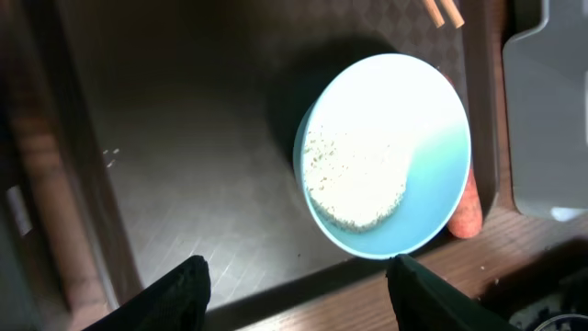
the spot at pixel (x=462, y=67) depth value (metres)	0.244
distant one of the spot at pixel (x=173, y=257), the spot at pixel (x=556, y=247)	spot at pixel (x=556, y=247)
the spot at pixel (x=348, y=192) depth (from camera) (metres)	0.203
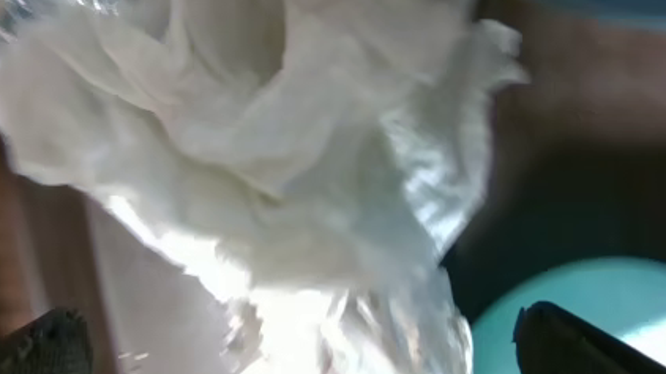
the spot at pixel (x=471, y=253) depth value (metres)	0.155
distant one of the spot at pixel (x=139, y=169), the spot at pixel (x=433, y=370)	spot at pixel (x=433, y=370)
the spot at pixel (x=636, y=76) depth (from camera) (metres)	0.143
